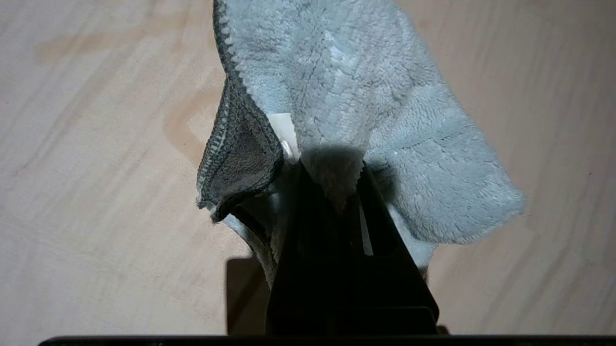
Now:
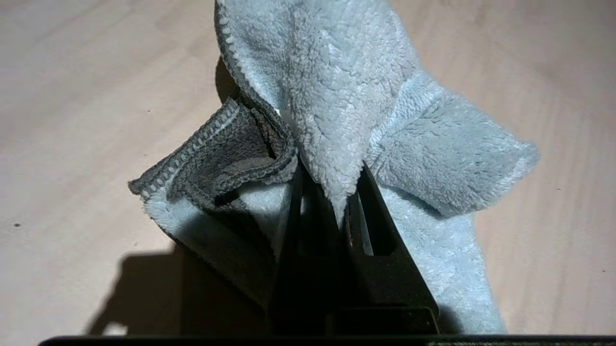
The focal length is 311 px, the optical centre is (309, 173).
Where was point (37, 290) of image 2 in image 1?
out of view
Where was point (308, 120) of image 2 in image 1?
moved
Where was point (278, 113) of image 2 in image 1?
moved
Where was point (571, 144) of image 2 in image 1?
out of view
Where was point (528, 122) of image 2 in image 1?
out of view
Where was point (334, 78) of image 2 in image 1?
moved
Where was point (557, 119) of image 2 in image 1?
out of view
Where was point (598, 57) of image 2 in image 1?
out of view
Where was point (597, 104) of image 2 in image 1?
out of view
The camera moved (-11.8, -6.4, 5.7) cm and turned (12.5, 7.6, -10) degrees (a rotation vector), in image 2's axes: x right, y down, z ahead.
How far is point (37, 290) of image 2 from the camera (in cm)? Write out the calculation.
Match in image 1: out of view, so can't triangulate
Depth ≈ 10.9 cm
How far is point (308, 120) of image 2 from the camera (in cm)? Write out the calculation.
Match in image 1: it moved, so can't triangulate
Depth ≈ 10.4 cm
